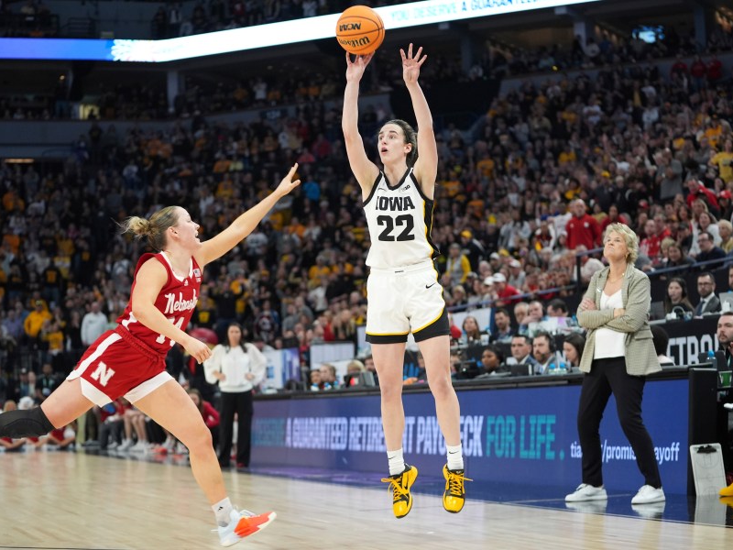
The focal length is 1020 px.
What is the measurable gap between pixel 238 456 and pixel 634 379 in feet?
25.7

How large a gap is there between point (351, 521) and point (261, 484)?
3.89 m

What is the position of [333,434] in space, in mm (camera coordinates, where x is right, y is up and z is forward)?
(-437, -2135, 13680)

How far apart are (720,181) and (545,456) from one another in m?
7.17

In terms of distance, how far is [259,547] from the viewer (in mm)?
6477

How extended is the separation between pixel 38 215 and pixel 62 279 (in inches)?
128

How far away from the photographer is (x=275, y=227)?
1069 inches

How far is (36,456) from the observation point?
60.4 feet

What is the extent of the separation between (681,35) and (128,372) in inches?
1081

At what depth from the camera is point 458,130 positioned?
89.6 ft

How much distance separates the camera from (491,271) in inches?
681

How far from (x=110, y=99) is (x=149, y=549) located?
30970mm

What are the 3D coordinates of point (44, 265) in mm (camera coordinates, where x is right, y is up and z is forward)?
(-9166, 274, 28984)

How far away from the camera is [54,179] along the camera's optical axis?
1293 inches

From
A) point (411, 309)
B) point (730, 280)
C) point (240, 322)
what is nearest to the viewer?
point (411, 309)

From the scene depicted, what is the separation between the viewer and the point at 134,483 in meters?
11.8

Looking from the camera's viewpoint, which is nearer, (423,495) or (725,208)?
(423,495)

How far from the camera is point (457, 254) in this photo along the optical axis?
18.8 metres

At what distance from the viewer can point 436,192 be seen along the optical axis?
24000mm

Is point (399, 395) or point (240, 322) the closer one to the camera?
point (399, 395)

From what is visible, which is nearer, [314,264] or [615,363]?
[615,363]

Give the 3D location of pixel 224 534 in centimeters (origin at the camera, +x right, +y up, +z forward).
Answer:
(-86, -157, 615)

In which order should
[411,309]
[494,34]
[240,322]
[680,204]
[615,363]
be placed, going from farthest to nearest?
[494,34] > [240,322] > [680,204] > [615,363] > [411,309]
